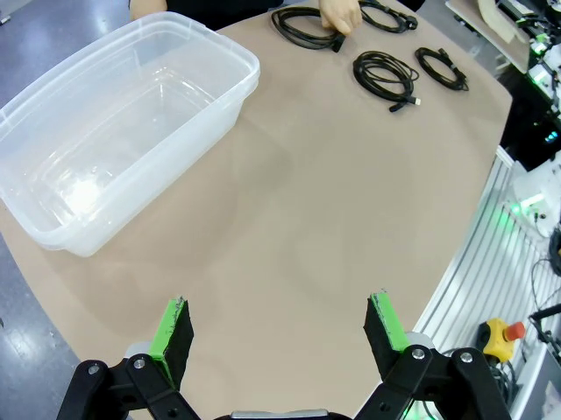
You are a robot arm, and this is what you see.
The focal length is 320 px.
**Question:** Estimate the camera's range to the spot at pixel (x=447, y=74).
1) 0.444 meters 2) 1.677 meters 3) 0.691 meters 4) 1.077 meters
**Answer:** 3) 0.691 meters

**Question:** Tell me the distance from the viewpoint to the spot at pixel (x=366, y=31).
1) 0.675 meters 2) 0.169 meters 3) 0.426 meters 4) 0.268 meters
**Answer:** 1) 0.675 meters

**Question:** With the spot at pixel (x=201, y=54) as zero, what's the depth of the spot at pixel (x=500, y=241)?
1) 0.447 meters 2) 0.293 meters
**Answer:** 2) 0.293 meters

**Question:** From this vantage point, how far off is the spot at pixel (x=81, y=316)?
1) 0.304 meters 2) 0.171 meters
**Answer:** 1) 0.304 meters

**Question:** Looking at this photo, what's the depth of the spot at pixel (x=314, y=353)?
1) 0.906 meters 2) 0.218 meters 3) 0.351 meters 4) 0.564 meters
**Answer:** 3) 0.351 meters

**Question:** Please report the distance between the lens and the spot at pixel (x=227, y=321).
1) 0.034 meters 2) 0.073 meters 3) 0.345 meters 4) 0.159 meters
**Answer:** 3) 0.345 meters

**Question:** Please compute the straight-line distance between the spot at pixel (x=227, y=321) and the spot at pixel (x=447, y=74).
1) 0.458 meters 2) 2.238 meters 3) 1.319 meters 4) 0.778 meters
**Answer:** 4) 0.778 meters

